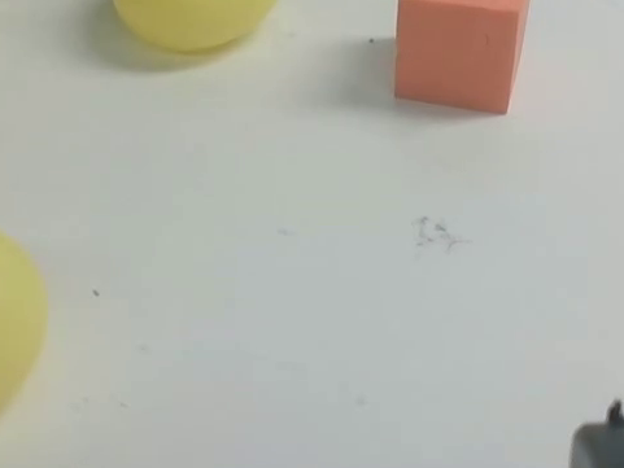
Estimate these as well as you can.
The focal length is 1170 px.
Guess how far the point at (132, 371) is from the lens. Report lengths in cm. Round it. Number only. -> 28
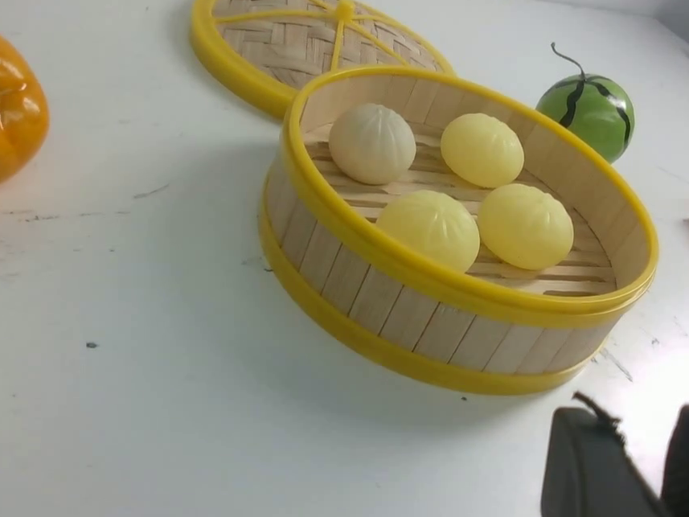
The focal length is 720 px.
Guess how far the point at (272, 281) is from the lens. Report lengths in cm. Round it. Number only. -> 38
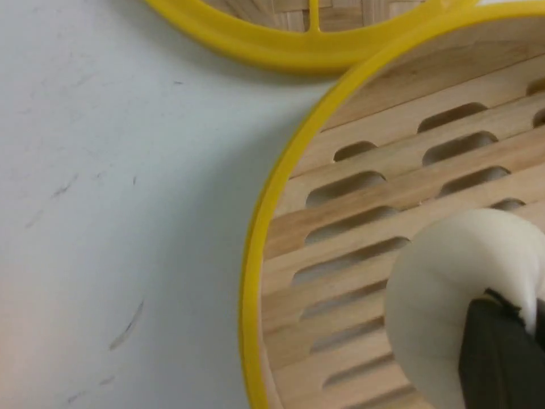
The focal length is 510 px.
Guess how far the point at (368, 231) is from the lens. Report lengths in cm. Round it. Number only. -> 21
